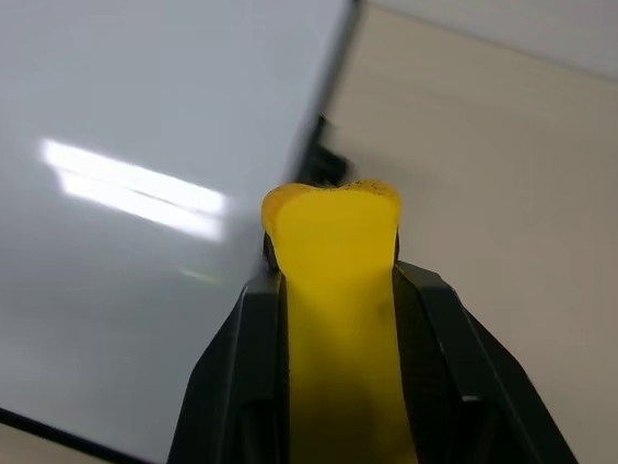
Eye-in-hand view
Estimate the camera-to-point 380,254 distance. 97 mm
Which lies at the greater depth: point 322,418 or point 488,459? point 322,418
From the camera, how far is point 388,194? 104 mm
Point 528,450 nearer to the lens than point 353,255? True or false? true
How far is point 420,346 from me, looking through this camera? 77 mm
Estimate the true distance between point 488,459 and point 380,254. 45 mm
